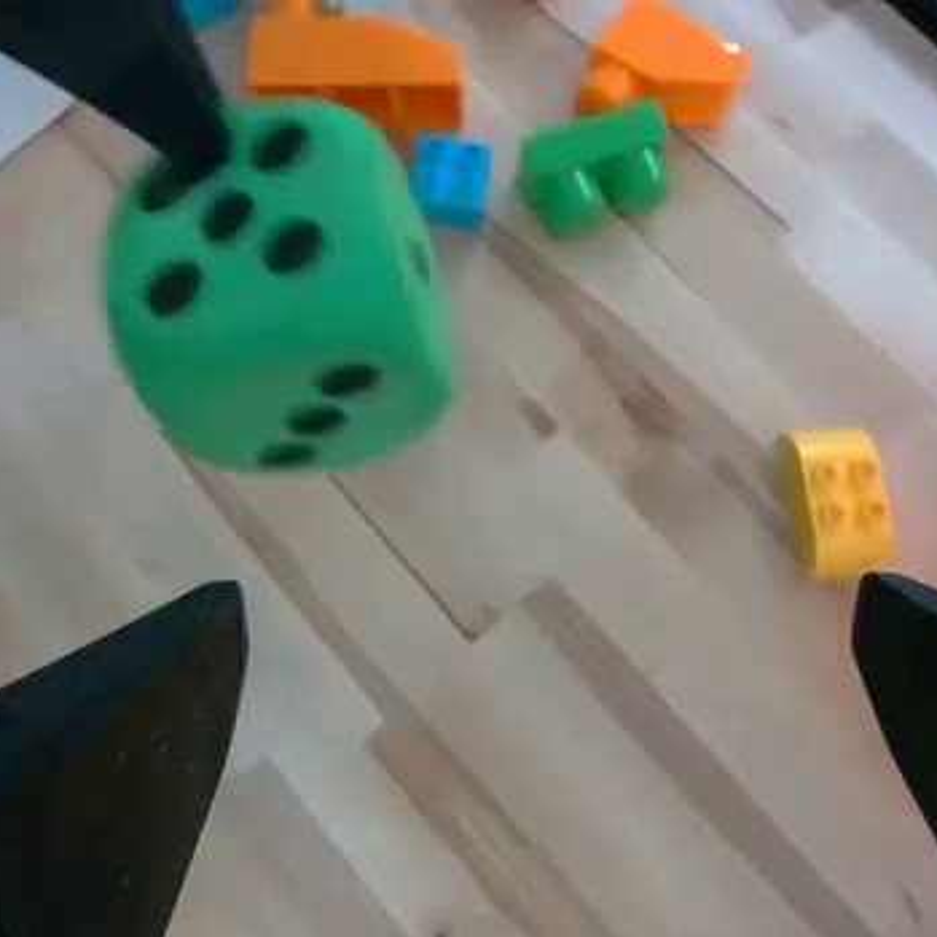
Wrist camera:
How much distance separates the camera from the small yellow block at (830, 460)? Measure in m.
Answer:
0.348 m.
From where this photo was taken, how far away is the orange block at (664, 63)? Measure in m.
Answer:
0.384 m.
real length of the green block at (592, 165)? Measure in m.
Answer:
0.063 m.
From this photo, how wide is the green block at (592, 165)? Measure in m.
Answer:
0.039 m.
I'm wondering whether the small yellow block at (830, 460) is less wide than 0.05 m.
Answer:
Yes.
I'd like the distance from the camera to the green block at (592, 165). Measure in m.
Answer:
0.373 m.
